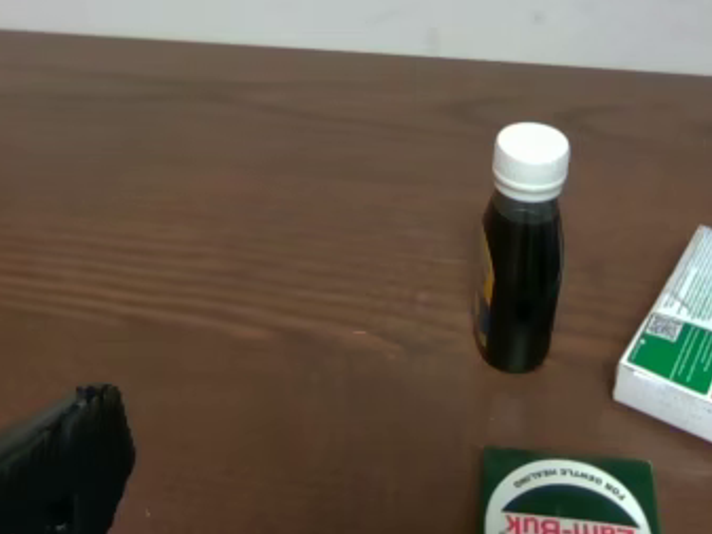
Comparing the real sizes of the white cap at pixel column 529, row 146 and the white-and-green box at pixel column 689, row 361, the larger is the white-and-green box.
To reach the white cap at pixel column 529, row 146, the white-and-green box at pixel column 689, row 361 would have to move horizontally in the image, toward the left.
The green Zam-Buk box at pixel column 563, row 501 sits, compared with the white-and-green box at pixel column 689, row 361, to the left in the photo.
The way the white-and-green box at pixel column 689, row 361 must go, vertically in the frame, to land at the green Zam-Buk box at pixel column 563, row 501 is down.
Sliding the green Zam-Buk box at pixel column 563, row 501 over to the white cap at pixel column 529, row 146 would move it in the image in this vertical direction: up.
